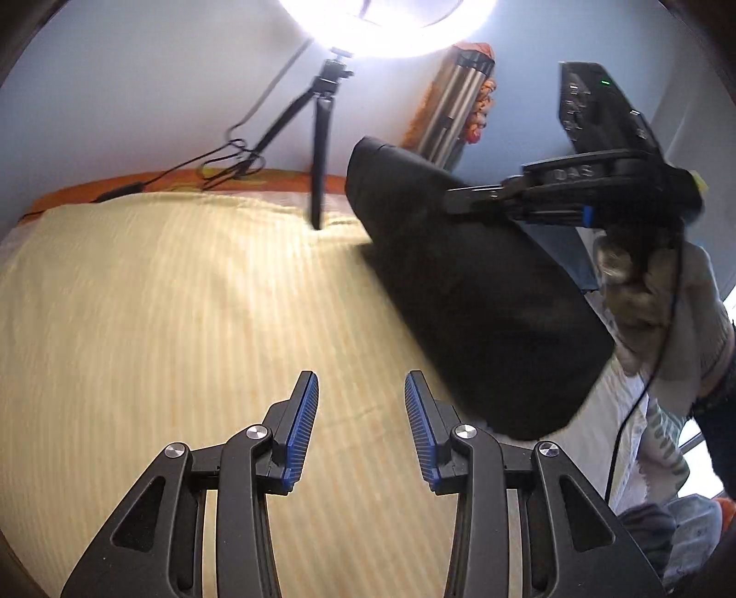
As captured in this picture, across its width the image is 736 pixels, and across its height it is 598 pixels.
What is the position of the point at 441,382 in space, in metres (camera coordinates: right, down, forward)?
(0.063, 0.063, 0.215)

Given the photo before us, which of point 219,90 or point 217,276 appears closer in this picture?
point 217,276

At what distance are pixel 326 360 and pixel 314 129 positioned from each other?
252 mm

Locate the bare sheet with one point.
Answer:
(184, 322)

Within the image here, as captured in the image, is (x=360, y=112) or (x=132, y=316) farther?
(x=360, y=112)

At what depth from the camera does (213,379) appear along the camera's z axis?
15.6cm

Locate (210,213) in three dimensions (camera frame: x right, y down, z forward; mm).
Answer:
(-160, -95, 255)

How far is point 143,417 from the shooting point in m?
0.120

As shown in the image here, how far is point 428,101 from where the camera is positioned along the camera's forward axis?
0.360 metres

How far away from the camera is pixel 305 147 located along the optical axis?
0.380m

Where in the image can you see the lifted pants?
[482, 294]

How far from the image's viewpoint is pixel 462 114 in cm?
34.8

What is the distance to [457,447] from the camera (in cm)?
6.8

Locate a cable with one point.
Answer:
(230, 156)

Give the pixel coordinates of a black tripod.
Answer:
(317, 137)

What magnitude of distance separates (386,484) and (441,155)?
44.4 centimetres

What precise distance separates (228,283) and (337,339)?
0.098 metres

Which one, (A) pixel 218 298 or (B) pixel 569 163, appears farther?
(A) pixel 218 298

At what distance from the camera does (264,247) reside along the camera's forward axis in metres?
0.248

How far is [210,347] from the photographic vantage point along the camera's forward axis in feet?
0.552

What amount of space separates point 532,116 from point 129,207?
2.441 feet
